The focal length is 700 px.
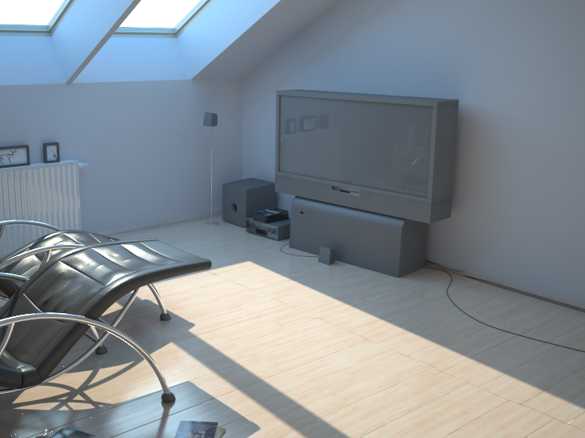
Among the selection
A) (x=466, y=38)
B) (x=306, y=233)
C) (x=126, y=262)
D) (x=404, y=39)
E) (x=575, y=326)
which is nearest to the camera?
(x=126, y=262)

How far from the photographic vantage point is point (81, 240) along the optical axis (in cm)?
481

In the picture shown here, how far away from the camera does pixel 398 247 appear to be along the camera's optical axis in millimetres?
5772

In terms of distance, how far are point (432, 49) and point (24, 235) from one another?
3.88 meters

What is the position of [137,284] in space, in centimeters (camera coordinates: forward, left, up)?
(350, 78, -33)

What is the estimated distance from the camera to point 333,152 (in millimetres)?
6127

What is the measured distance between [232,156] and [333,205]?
1933mm

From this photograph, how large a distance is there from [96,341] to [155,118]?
3.92 metres

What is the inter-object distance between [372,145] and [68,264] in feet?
9.50

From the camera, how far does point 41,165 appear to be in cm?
615

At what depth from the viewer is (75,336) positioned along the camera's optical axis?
10.9 ft

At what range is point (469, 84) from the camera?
5.59m

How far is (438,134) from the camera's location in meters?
5.43

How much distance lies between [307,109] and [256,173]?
5.36 ft

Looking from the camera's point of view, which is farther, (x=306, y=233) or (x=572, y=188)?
(x=306, y=233)

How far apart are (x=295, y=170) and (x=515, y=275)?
2115 mm

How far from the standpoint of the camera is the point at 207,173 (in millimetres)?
7573

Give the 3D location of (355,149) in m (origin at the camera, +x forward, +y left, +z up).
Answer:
(5.96, -0.53, 0.59)

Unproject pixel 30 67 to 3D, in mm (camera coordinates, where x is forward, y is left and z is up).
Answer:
(6117, 2341, 1355)

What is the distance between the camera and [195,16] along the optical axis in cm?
697

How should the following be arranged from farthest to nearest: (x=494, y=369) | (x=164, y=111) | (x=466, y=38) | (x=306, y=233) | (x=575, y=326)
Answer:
(x=164, y=111)
(x=306, y=233)
(x=466, y=38)
(x=575, y=326)
(x=494, y=369)

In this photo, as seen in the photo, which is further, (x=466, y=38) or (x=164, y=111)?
(x=164, y=111)
